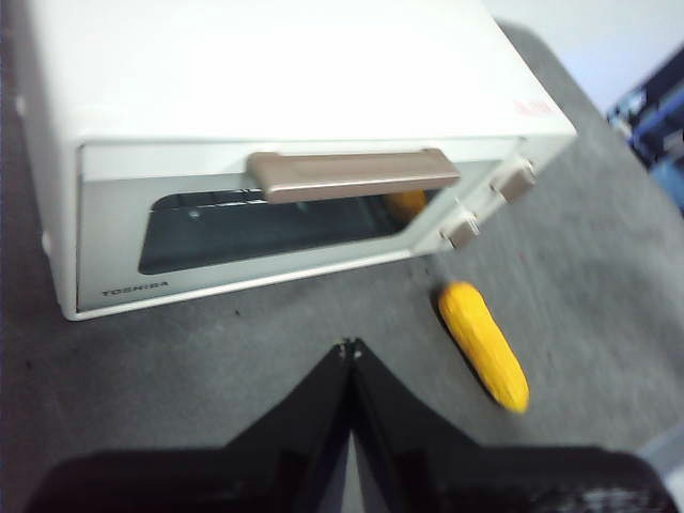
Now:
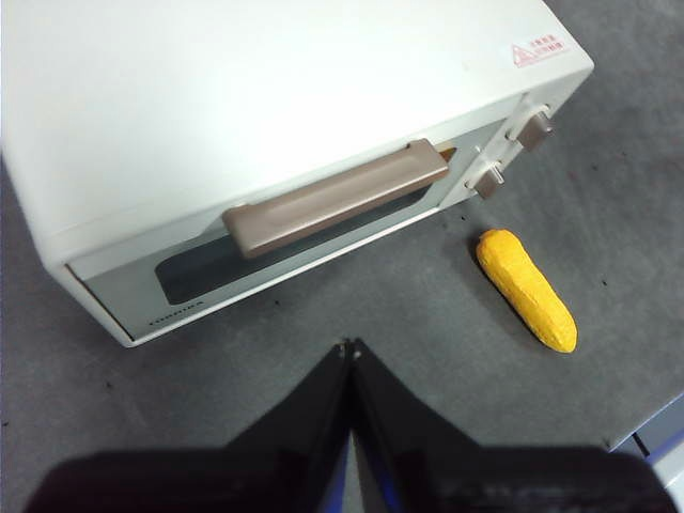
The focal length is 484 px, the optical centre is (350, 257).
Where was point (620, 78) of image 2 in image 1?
[561, 189]
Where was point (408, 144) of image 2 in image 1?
[423, 149]
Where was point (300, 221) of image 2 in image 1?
[323, 181]
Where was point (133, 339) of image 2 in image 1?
[78, 309]
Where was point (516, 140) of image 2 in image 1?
[499, 192]
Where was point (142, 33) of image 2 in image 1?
out of view
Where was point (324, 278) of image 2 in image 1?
[290, 298]
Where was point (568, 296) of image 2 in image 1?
[517, 362]
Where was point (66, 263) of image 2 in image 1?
[82, 145]
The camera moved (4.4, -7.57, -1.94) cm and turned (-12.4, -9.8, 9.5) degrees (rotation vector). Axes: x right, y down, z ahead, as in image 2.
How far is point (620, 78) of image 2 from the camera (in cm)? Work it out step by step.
Same point in image 1: (561, 189)
Lens distortion: small
Corrected for the turn = (561, 189) rotated by (12.4, 9.8, -9.5) degrees = (661, 16)
Shift in y = 16 - 78 = -62 px
Pixels from centre = 16 - 257 = -241 px
Depth = (focal length * move down - pixels from centre * move ahead) / shift = (484 * (-7.57) - (-241) * (-1.94)) / (-62) = (-3663.88 - 467.54) / (-62) = -4131.42 / (-62) = 66.6 cm
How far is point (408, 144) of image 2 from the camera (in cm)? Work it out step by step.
Same point in image 1: (423, 149)
Lens distortion: small
Corrected for the turn = (423, 149) rotated by (12.4, 9.8, -9.5) degrees = (489, 5)
Shift in y = 5 - 144 = -139 px
Pixels from centre = 5 - 257 = -252 px
Depth = (focal length * move down - pixels from centre * move ahead) / shift = (484 * (-7.57) - (-252) * (-1.94)) / (-139) = (-3663.88 - 488.88) / (-139) = -4152.76 / (-139) = 29.9 cm
